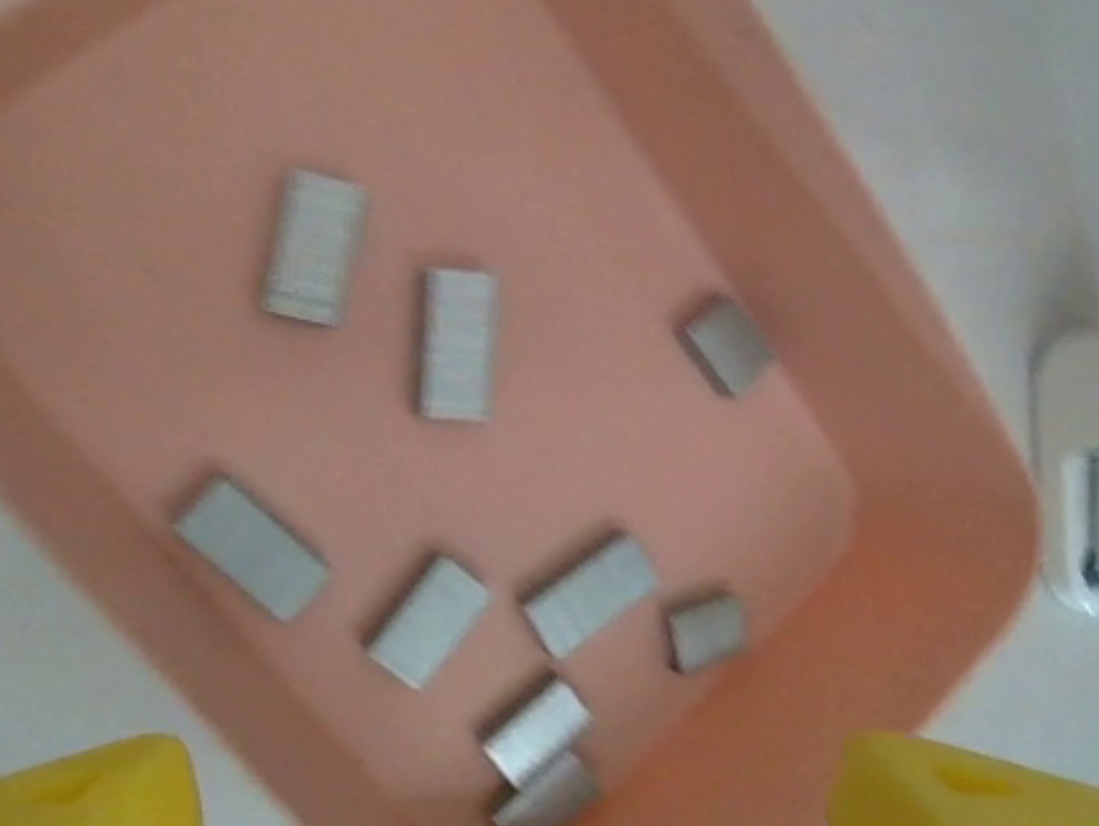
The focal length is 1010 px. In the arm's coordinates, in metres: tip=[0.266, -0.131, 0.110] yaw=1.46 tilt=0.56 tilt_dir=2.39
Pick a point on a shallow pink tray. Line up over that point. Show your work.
Shallow pink tray: pixel (458, 3)
Spot straight below the gripper: (332, 600)
Gap right in the image ≈ 0.024 m
Gap up in the image ≈ 0.108 m
Image right, in the arm's axes = (cos(yaw), sin(yaw)) = (cos(1.46), sin(1.46)) = (0.111, 0.994)
Image up, in the arm's axes = (-sin(yaw), cos(yaw)) = (-0.994, 0.111)
Move = gap right × image right + gap up × image up = 0.024 × (0.111, 0.994) + 0.108 × (-0.994, 0.111) = (-0.105, 0.036) m
New position = tip + move = (0.266, -0.131) + (-0.105, 0.036) = (0.161, -0.095) m
Distance to move = √((-0.105)² + 0.036²) = 0.111 m
Lined up before moving (within 0.02 m)? 0.111 ≥ 0.02, so no
